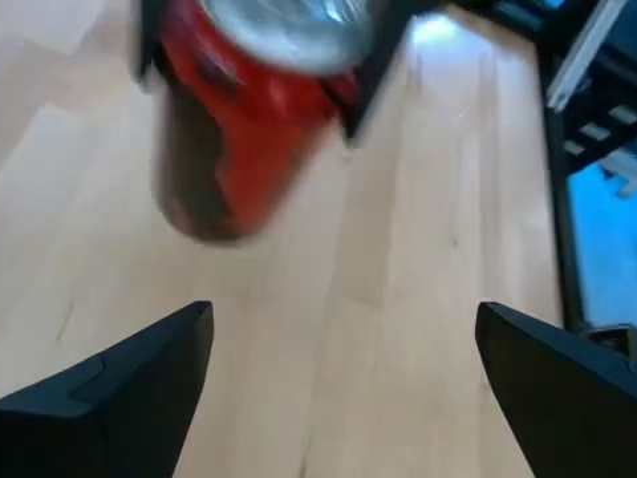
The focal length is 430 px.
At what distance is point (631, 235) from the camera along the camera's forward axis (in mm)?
1971

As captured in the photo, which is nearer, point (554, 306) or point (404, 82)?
point (554, 306)

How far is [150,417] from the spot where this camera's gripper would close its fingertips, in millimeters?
52

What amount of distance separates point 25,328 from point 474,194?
39.1 cm

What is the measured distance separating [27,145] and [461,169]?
0.378 meters

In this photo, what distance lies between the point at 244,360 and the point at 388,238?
0.161 meters

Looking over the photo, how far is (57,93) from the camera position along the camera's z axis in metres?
0.306

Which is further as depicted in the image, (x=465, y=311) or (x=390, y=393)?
(x=465, y=311)

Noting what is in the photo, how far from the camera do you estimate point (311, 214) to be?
0.351m

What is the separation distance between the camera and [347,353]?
1.043 feet

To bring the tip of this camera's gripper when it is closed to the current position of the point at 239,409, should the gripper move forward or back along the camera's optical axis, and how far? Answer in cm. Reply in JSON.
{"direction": "forward", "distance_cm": 16.5}

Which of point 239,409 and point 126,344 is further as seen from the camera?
point 239,409

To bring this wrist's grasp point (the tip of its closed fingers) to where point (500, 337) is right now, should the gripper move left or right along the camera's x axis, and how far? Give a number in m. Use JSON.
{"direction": "right", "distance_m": 0.034}

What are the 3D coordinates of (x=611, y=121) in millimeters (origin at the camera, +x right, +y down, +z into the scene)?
(448, -180, 669)

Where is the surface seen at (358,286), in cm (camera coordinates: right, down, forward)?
(3.2, 3.8, 34.3)

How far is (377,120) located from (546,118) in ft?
0.838

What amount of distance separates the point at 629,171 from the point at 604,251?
2.342 ft

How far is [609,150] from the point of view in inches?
28.23

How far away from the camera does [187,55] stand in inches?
5.83

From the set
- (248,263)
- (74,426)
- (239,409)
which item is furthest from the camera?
(248,263)

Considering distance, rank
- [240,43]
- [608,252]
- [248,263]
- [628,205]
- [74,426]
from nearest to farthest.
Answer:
[74,426]
[240,43]
[248,263]
[608,252]
[628,205]

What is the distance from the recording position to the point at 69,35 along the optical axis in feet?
1.073

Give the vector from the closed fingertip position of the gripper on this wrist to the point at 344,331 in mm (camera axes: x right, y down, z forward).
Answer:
(13, 49, 215)

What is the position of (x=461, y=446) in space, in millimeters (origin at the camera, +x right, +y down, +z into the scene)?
(108, 158, 326)

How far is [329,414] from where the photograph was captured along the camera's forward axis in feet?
0.971

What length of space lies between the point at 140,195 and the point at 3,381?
14.0 centimetres

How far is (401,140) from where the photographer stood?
0.424 m
